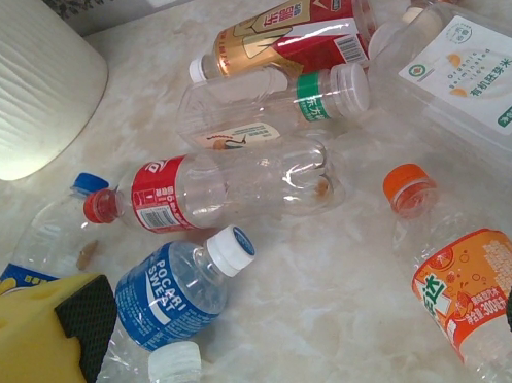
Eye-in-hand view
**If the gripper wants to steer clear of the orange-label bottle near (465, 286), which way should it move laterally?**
Left

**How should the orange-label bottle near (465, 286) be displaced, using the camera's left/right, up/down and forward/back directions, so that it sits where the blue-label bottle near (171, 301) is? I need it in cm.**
16.1 centimetres left, 3.3 centimetres down, 6.5 centimetres forward

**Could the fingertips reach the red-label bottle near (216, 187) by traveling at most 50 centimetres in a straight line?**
Yes

